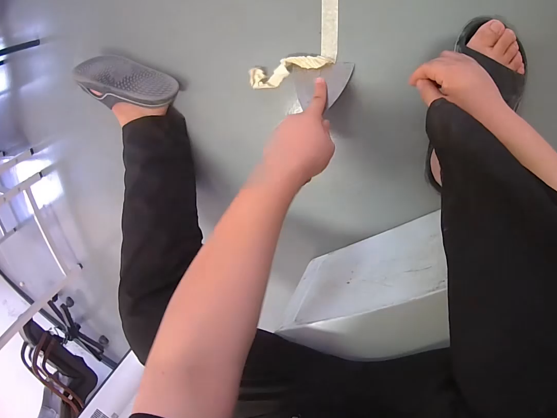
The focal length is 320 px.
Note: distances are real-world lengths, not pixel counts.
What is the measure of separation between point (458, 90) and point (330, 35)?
230mm

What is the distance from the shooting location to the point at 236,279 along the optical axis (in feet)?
0.964

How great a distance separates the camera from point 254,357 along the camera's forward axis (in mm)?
483

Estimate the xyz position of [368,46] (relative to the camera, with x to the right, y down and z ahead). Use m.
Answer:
(0.129, -0.240, 0.410)

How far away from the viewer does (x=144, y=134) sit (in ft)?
1.832

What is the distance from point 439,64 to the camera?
289 mm

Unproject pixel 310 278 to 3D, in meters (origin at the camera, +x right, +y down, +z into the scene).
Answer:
(0.061, 0.133, 0.599)

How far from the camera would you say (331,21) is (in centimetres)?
40.8

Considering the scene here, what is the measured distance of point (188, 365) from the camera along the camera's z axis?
248 millimetres

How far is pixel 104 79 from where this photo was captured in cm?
52.4

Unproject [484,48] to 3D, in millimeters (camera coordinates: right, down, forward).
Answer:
(260, -205, 301)

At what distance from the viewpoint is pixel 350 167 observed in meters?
0.521

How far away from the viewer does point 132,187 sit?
0.561 meters
